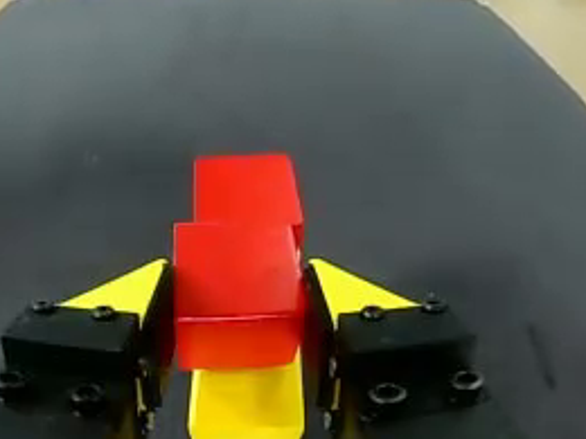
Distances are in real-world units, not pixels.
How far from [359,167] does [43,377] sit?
286mm

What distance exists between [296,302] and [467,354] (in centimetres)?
4.3

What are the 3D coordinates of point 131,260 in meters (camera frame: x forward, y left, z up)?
(0.262, 0.090, -0.026)

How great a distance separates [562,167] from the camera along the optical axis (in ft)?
1.122

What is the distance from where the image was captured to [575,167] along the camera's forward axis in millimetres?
342

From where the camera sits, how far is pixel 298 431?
12.7 cm

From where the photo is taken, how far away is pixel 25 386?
66mm

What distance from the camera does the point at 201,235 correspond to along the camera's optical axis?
0.120 m

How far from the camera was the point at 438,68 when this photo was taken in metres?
0.444

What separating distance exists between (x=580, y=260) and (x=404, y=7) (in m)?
0.411

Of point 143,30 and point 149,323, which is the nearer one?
point 149,323

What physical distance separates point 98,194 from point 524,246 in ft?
0.909

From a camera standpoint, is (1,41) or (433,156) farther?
(1,41)

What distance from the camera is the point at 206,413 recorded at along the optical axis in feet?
0.410

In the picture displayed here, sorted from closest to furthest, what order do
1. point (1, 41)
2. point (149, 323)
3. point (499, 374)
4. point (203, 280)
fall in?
point (149, 323), point (203, 280), point (499, 374), point (1, 41)

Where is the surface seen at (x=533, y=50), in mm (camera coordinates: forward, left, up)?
(492, -291, 183)

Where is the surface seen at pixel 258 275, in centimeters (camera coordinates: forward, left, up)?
(11.2, 0.8, -1.3)

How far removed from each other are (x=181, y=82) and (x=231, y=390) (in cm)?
33.2

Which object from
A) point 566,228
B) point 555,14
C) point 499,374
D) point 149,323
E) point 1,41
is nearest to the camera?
point 149,323

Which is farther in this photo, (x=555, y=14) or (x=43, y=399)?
(x=555, y=14)

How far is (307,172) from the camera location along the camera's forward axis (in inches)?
12.90

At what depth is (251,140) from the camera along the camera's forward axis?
349 millimetres

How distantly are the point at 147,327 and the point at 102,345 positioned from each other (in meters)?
0.015
